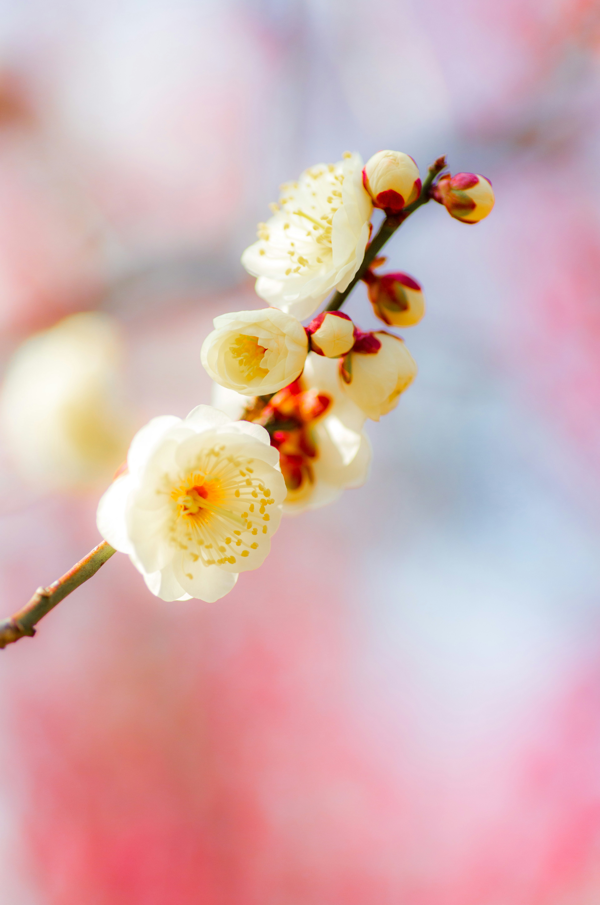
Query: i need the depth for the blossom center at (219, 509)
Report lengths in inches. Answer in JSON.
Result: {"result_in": 3.4}
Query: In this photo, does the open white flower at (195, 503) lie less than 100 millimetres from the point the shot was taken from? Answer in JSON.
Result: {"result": true}
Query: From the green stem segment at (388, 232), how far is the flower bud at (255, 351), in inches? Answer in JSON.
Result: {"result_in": 0.9}
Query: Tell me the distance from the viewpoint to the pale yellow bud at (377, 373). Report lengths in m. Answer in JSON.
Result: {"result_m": 0.084}
